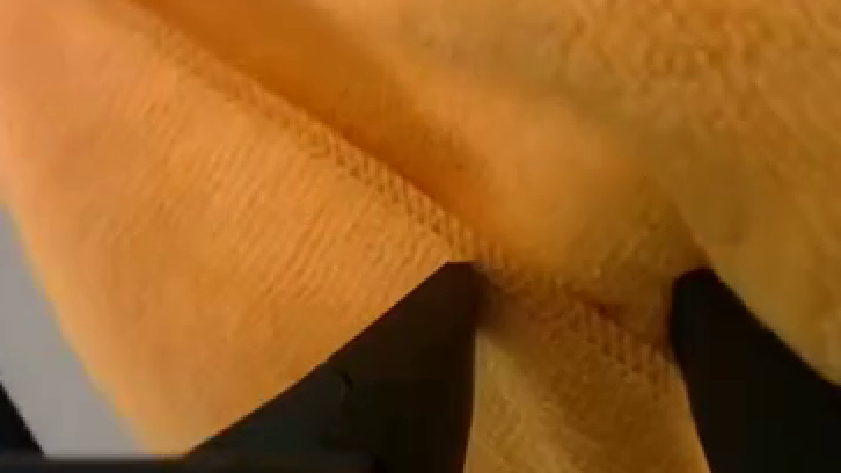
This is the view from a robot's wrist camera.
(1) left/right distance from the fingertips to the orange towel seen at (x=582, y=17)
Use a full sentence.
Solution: To be in line with the orange towel seen at (x=582, y=17), the fingertips should slide 0.003 m left.
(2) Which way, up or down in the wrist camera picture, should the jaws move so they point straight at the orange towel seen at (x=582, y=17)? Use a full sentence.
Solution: Pointing the TCP at the orange towel seen at (x=582, y=17) means moving it in the image up.
